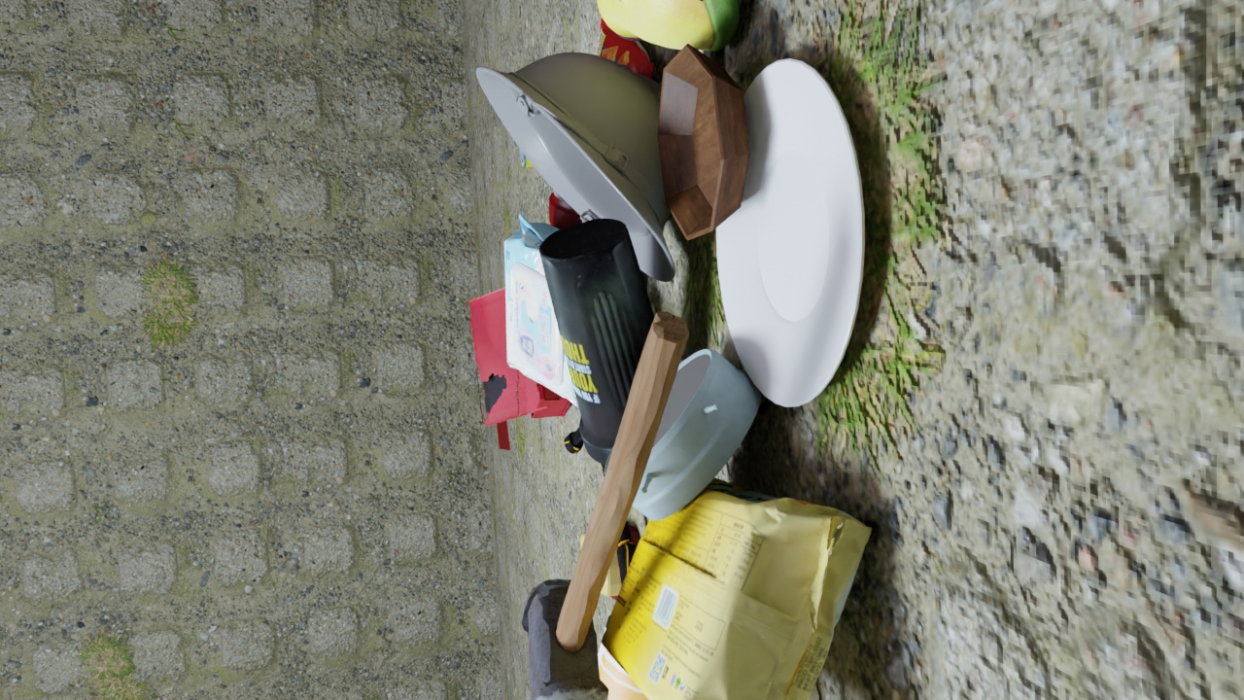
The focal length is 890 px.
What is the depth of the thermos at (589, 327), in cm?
73.8
